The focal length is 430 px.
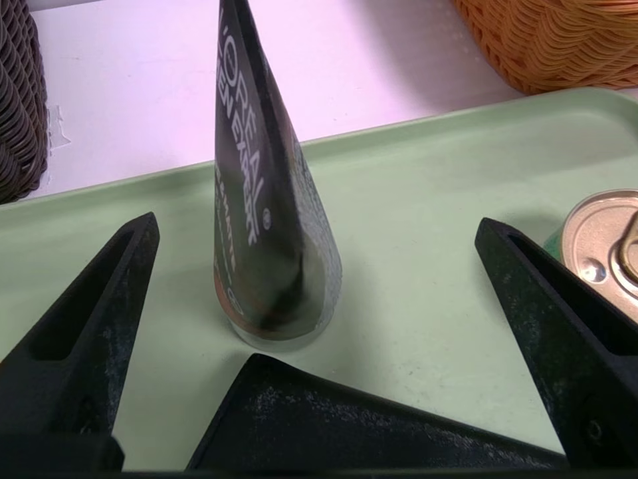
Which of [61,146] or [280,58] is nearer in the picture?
[61,146]

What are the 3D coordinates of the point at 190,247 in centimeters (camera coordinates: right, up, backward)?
(-6.1, -0.4, -19.7)

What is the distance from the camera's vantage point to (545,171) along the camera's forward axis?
230mm

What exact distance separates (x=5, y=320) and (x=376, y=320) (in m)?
0.16

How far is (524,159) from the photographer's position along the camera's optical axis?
0.23 meters

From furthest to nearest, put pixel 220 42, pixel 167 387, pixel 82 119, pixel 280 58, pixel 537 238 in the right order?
pixel 280 58 → pixel 82 119 → pixel 537 238 → pixel 167 387 → pixel 220 42

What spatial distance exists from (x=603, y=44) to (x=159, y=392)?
243mm

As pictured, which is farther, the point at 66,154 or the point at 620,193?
the point at 66,154

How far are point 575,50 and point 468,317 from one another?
136 mm

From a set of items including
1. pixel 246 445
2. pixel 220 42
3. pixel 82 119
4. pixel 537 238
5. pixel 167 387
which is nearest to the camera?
pixel 220 42

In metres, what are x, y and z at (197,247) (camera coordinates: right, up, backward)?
(-0.058, -0.004, -0.198)

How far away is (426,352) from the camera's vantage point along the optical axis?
0.18 m

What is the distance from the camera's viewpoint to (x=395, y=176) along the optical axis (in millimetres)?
223

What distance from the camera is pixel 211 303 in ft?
0.61

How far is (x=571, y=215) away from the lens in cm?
17.4

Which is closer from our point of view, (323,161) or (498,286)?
(498,286)

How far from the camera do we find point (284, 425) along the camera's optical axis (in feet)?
0.44

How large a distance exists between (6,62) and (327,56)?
0.17m

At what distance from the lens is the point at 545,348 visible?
3.69 inches

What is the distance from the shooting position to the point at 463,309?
0.632 ft

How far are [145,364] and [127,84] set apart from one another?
0.551 ft

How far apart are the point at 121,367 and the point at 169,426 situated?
8.8cm

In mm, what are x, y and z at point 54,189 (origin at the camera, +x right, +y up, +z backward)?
(-138, 26, -211)
